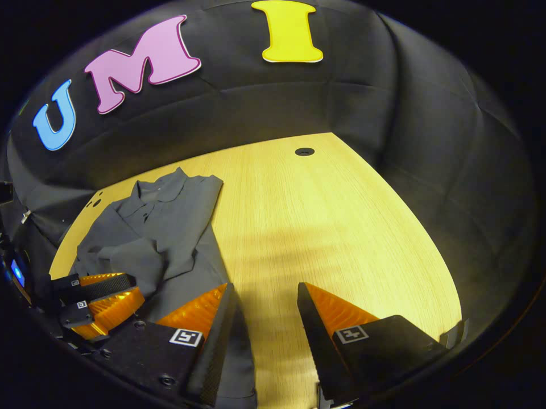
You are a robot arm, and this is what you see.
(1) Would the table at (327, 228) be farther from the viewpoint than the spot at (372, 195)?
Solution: no
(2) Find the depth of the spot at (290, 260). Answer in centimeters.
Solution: I'd estimate 23.3cm.
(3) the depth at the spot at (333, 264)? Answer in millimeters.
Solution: Depth: 216mm.
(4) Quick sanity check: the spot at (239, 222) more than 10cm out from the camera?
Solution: yes
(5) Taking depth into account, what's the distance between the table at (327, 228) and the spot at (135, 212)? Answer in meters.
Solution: Roughly 0.466m in a straight line.
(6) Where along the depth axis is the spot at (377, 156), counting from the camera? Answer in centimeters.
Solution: Around 56.9cm.
